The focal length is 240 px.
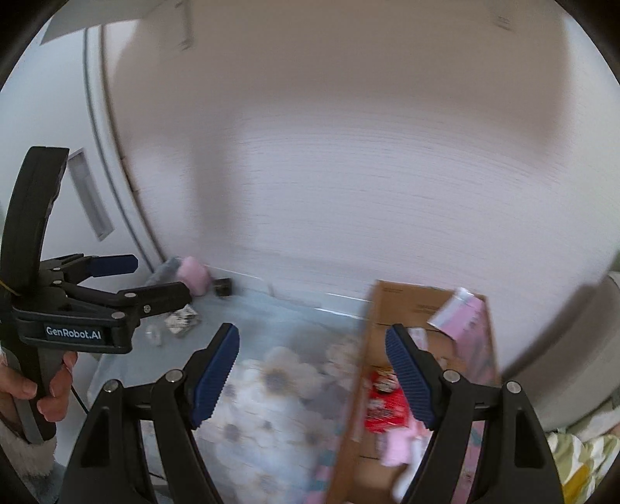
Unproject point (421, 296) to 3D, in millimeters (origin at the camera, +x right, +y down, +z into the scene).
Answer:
(156, 50, 311)

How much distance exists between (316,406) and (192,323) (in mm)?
269

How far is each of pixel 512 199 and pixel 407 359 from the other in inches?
9.45

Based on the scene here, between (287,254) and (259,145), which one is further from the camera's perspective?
(287,254)

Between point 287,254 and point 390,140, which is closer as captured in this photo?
point 390,140

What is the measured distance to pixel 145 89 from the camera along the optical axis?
0.226 m

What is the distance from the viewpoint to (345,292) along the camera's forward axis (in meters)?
0.365

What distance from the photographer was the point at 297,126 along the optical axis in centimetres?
22.7

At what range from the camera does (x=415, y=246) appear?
27.4 cm

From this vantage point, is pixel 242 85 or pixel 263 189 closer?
pixel 242 85

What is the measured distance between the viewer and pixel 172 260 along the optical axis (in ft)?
1.595

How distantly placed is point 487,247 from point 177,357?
504 mm

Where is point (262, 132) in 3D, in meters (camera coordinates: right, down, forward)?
(-0.055, -0.147, 0.240)

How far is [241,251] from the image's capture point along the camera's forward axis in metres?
0.381

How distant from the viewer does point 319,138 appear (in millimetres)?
229

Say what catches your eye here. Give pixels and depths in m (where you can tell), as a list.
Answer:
- cardboard box (403,301): 0.327 m
- small black cube (222,289): 0.438 m
- floral cloth (262,388): 0.313 m
- red packet (384,403)

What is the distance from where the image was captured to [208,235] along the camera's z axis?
15.11 inches

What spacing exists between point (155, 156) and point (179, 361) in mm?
350
